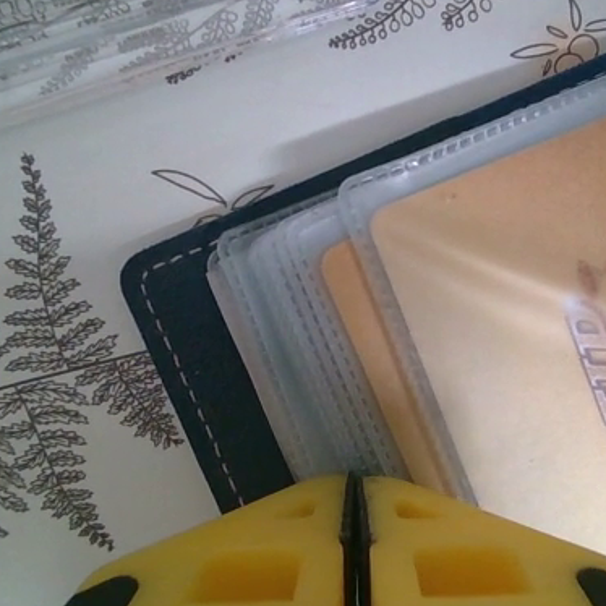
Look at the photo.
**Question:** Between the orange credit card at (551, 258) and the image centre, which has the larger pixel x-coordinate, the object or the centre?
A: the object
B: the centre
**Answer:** A

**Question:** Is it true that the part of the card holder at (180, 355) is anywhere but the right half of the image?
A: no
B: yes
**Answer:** B

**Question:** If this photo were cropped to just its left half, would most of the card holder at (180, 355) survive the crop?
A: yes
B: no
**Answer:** A

